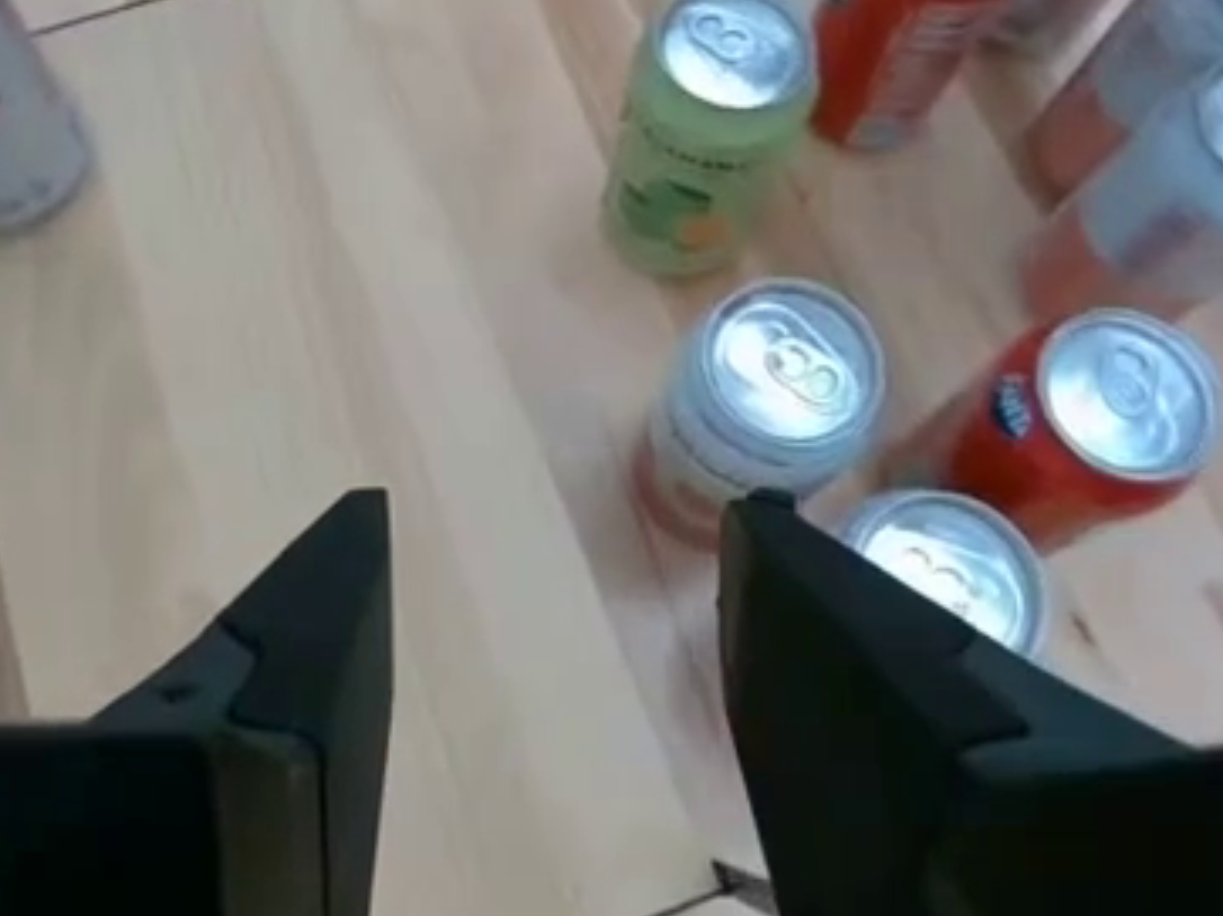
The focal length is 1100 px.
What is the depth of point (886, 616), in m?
0.079
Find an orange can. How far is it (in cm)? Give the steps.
Location: (1069, 437)
Endpoints: (998, 362), (1130, 516)
Size in pixels = √((1130 - 998)² + (516 - 362)²) = 203 px
Real size ≈ 5.8 cm
Depth = focal length · real size / size in pixels = 1100 · 5.8 / 203 = 31.4 cm
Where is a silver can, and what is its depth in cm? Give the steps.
Location: (768, 407)
Endpoints: (674, 375), (857, 462)
Size in pixels = √((857 - 674)² + (462 - 375)²) = 203 px
Real size ≈ 6.0 cm
Depth = focal length · real size / size in pixels = 1100 · 6.0 / 203 = 32.5 cm
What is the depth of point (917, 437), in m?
0.409
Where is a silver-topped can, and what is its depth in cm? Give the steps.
Location: (724, 69)
Endpoints: (624, 110), (789, 148)
Size in pixels = √((789 - 624)² + (148 - 110)²) = 169 px
Real size ≈ 6.0 cm
Depth = focal length · real size / size in pixels = 1100 · 6.0 / 169 = 39.1 cm
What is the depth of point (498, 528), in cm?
38.8
